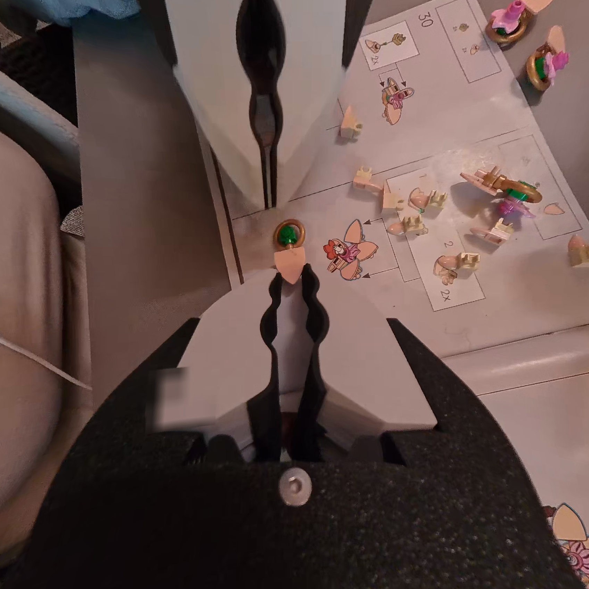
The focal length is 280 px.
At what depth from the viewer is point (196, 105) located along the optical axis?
10.1cm

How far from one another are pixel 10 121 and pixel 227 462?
25.6cm

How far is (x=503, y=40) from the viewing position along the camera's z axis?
0.489ft

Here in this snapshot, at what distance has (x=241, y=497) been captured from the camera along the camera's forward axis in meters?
0.048

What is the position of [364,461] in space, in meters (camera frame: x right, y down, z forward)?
(0.014, 0.033, 0.056)

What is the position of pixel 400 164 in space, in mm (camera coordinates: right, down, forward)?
(58, -71, 152)

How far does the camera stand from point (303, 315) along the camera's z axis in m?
0.147

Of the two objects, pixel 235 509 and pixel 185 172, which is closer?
pixel 235 509

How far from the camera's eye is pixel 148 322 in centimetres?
16.2

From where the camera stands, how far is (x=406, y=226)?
140mm

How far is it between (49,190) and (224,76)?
0.167 m

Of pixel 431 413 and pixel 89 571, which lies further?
pixel 431 413

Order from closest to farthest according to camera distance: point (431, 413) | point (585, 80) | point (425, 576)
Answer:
point (425, 576), point (431, 413), point (585, 80)

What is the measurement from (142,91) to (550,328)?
0.907ft

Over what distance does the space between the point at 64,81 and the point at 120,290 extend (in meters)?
0.208

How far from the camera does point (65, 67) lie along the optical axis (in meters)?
0.236

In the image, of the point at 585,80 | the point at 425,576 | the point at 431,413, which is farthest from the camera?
the point at 585,80

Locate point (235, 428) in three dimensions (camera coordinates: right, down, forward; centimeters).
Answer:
(-1.4, 3.2, 6.7)

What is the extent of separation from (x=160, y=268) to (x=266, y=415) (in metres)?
0.128

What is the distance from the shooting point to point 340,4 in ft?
0.308

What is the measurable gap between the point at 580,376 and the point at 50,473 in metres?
0.291

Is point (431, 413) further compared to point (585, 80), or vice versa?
point (585, 80)

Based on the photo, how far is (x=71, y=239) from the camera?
198 millimetres
